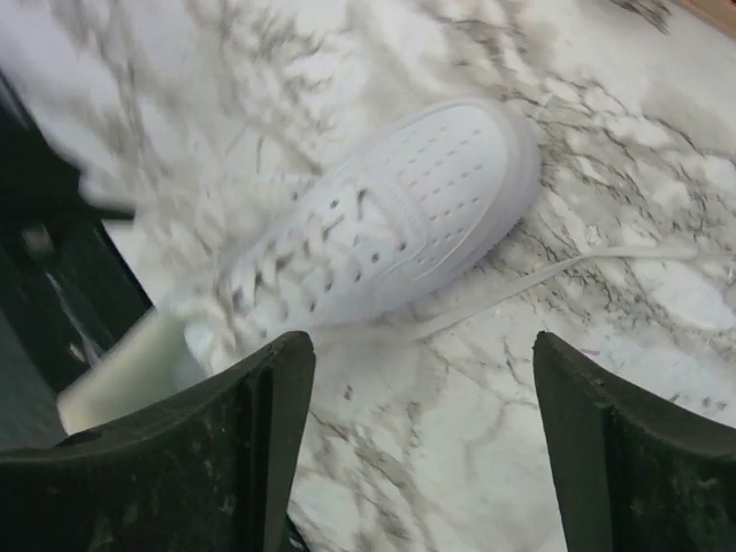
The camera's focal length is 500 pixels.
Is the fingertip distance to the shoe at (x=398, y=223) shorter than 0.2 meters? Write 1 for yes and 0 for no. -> 1
